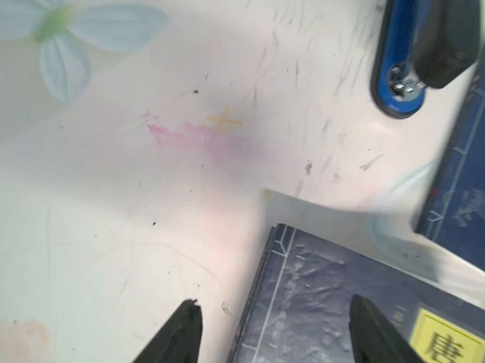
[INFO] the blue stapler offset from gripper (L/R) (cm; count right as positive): +9
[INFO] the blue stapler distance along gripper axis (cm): 10
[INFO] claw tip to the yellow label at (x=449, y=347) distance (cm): 11
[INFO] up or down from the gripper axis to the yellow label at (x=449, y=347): down
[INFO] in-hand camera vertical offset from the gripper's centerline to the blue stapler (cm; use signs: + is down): -8
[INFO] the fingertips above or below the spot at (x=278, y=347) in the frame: above
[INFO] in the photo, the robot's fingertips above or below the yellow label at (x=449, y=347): above
